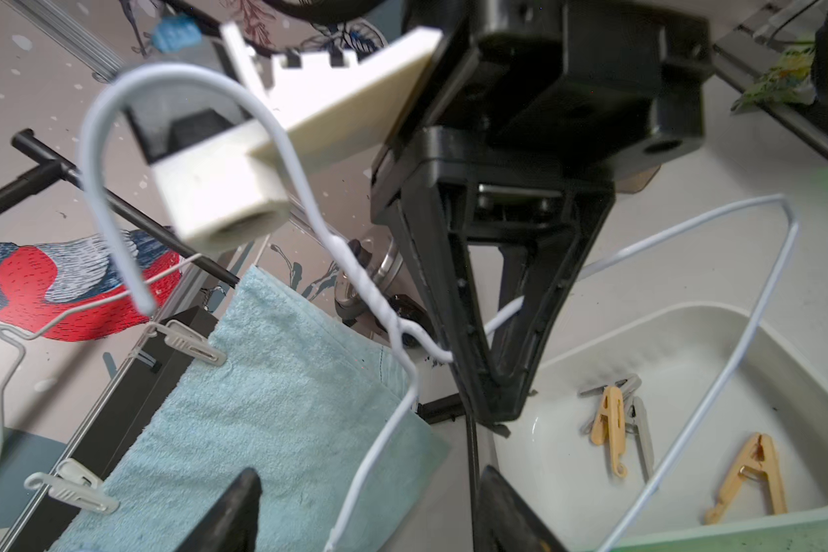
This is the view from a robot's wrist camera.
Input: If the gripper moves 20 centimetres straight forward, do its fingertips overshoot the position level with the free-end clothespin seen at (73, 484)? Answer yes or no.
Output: yes
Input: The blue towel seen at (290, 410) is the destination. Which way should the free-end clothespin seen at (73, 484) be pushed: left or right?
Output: right
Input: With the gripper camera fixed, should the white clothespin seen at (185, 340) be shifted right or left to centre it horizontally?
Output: right
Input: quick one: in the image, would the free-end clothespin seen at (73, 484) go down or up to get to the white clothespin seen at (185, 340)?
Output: up
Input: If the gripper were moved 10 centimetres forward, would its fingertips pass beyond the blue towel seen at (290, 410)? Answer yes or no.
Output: no
